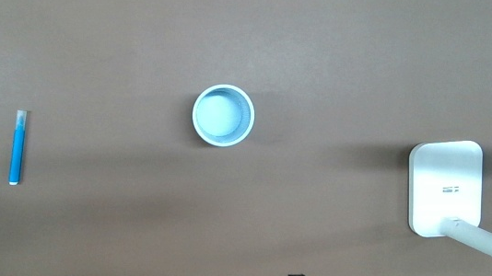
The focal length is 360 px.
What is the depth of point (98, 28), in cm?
59.3
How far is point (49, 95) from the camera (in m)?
0.608
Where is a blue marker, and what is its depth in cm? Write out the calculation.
Pixel: (21, 114)
Opposite edges: (13, 184), (22, 110)
Span in pixels = sqrt((22 - 13)**2 + (184 - 110)**2) = 75 px
Physical span ~ 13.0 cm
Depth = focal length * physical span / span in pixels = 360 * 13.0 / 75 = 62.4 cm
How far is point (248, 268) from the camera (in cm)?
65.0
